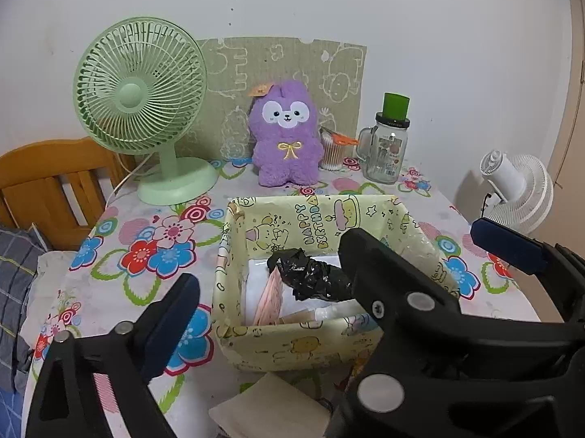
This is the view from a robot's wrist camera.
### To make the purple plush as far from the camera as the pink packet at x=269, y=299, which way would the purple plush need to move, away from the camera or toward the camera?
toward the camera

### If I nudge the green lid away from the purple plush, which way does it travel in the photo, right or left?
right

### After a quarter turn counterclockwise, is the green fan above or below the pink packet at x=269, y=299?
below

### Switching this landscape shot to portrait by rotating it 90 degrees to the left, is the green lid below or above the purple plush?
above

### If the green fan stays put and the pink packet at x=269, y=299 is nudged so they touch, which way is the pink packet at x=269, y=299 nudged, right or left, as the camera sees it?
left

### If the gripper traveled in a straight line from the camera to each object, which trip would be shorter, the green lid or the pink packet at x=269, y=299?
the pink packet

